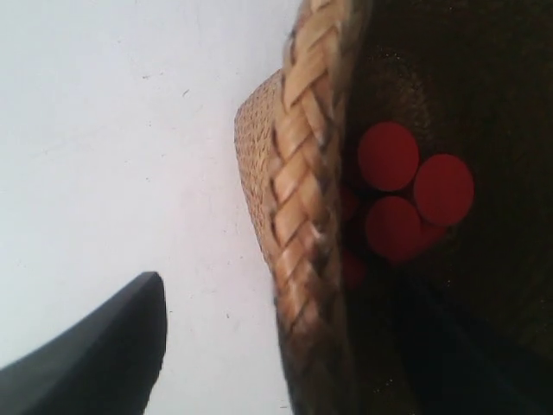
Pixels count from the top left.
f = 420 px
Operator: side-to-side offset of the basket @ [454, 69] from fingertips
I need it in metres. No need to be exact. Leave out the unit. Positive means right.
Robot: 0.13
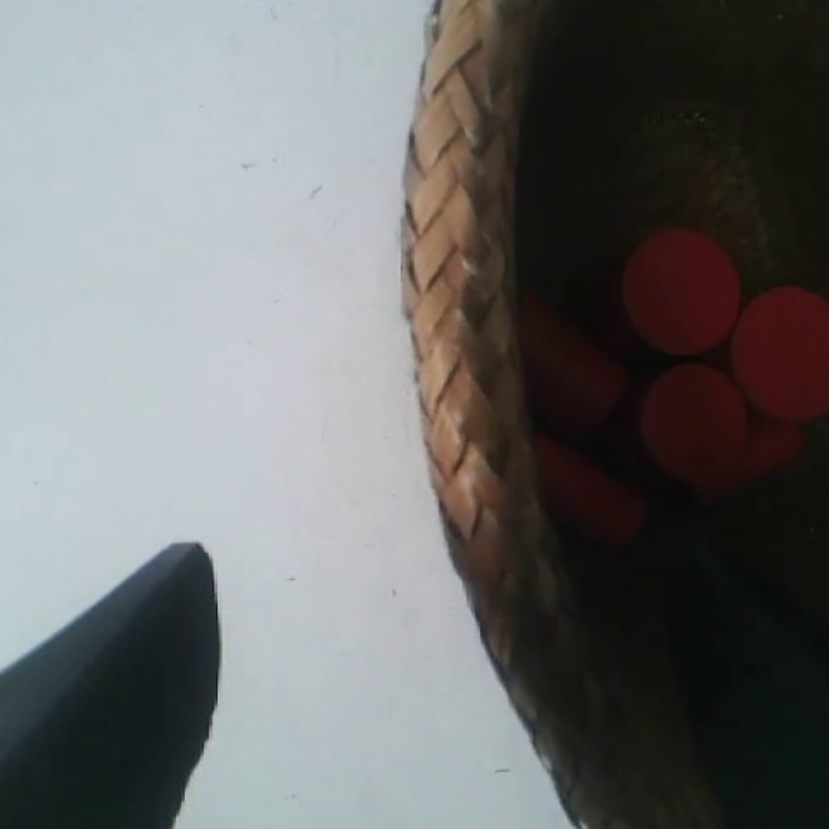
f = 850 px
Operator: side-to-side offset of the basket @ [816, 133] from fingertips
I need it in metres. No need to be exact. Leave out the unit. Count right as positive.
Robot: 0.15
